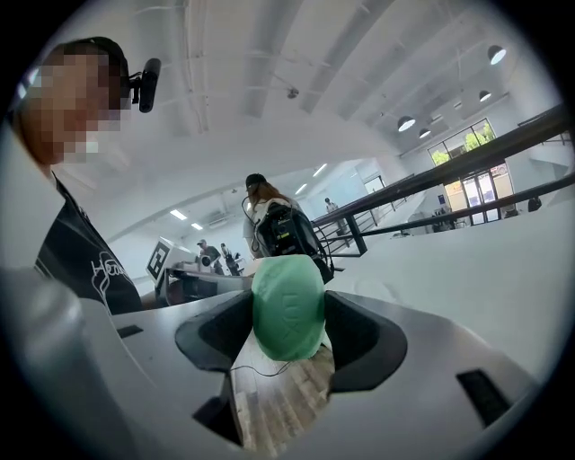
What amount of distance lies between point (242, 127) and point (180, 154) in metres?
1.382

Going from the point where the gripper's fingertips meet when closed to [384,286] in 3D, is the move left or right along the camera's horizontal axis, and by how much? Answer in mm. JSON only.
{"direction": "right", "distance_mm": 314}

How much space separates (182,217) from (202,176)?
3.049 m

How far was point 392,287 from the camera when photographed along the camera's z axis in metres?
0.331

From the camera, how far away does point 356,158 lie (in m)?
3.677

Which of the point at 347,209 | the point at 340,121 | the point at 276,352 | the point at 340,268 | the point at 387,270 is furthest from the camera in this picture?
the point at 340,121

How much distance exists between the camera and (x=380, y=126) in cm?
399.7

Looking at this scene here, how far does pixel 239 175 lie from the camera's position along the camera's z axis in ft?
7.748

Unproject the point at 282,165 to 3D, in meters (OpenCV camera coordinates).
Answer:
(-0.093, -1.302, 2.690)

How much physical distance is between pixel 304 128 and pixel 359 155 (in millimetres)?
2012

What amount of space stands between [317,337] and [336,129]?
15.384ft

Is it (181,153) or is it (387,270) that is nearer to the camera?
(387,270)

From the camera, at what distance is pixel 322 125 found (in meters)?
3.219

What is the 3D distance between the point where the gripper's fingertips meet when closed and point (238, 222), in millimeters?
6411

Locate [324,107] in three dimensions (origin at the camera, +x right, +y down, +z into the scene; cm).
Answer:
(108.5, -347.0, 307.1)

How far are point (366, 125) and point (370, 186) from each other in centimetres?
269.7

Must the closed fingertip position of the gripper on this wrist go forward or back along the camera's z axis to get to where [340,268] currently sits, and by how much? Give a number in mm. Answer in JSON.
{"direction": "forward", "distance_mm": 1356}

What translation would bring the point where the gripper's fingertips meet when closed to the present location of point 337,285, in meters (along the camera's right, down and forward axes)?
(0.211, 0.179, 0.402)

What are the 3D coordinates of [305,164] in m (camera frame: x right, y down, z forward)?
(0.429, -1.434, 2.903)

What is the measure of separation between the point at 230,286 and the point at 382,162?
638.2 cm

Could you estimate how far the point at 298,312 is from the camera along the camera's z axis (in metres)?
0.089

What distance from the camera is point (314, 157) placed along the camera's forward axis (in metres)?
3.017

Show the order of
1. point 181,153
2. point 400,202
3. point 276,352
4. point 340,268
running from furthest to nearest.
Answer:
1. point 400,202
2. point 181,153
3. point 340,268
4. point 276,352

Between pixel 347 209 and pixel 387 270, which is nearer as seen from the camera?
pixel 387 270

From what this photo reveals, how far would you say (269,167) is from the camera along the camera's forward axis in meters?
2.583

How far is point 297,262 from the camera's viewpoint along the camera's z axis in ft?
0.322

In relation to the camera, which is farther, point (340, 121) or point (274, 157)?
point (340, 121)
